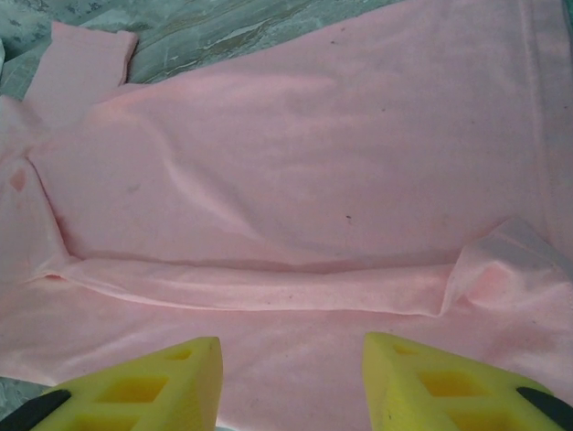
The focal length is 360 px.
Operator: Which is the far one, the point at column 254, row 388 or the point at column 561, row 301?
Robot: The point at column 254, row 388.
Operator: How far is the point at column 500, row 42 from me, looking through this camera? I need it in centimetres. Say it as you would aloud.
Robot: Twenty-three centimetres.
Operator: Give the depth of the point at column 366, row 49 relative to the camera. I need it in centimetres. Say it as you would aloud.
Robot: Twenty-seven centimetres.
